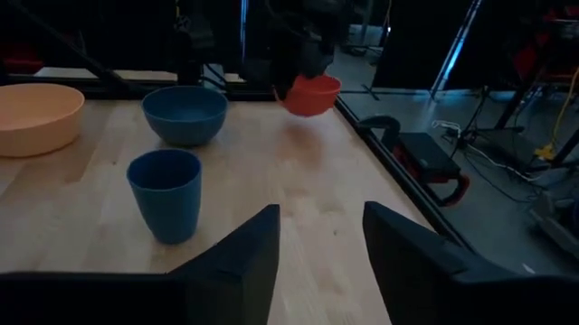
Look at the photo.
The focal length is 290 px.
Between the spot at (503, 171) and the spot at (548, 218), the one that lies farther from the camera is the spot at (503, 171).
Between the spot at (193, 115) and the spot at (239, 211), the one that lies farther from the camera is the spot at (193, 115).
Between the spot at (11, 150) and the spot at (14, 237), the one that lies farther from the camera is the spot at (11, 150).
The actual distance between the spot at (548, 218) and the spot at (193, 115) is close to 81 in.
